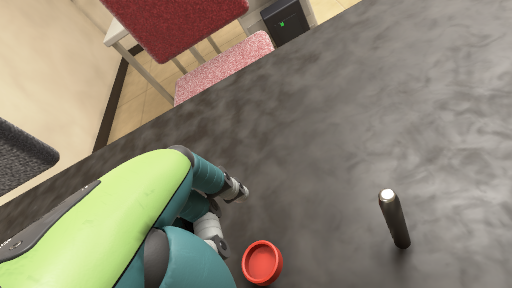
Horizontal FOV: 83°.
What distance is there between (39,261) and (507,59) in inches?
19.42

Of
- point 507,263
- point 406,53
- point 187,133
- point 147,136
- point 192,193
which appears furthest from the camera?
point 147,136

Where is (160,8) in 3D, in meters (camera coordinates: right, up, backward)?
(-0.352, 0.500, -1.061)

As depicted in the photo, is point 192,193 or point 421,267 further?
point 421,267

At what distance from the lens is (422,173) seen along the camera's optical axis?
1.093 ft

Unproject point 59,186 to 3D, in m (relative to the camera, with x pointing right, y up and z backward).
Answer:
(-0.505, -0.109, -0.739)

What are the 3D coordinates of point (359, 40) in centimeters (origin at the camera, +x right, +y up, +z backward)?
(18.7, 18.7, -51.8)

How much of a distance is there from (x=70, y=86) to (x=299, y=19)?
6.698ft

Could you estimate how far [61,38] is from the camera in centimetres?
259.9

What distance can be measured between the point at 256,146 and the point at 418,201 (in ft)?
0.829

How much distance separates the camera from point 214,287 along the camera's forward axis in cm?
9.6

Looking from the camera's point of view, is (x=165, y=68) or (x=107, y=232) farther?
(x=165, y=68)

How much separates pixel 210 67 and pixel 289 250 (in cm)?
100.6

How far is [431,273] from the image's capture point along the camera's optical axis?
0.905 feet

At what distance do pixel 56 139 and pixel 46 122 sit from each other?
0.138 meters

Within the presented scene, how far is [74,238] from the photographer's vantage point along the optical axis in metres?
0.075

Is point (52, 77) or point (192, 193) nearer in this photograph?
point (192, 193)

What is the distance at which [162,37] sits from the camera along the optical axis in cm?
113.7

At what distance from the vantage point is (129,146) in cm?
68.8

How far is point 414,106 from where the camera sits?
38.9 centimetres

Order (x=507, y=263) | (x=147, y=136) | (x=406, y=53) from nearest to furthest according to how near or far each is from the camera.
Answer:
(x=507, y=263) < (x=406, y=53) < (x=147, y=136)

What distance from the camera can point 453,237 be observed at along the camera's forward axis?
284 millimetres

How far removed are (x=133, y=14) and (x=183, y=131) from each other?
69.8 centimetres
